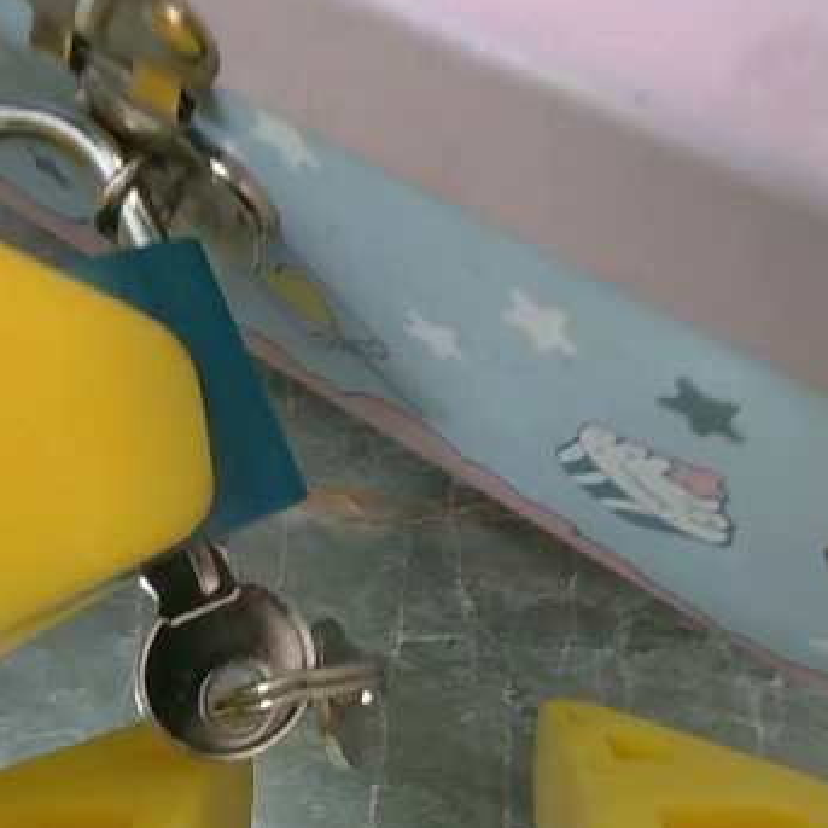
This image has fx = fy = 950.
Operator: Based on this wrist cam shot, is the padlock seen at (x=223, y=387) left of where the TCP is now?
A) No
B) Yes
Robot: B) Yes
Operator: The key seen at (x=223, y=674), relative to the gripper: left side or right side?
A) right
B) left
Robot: B) left
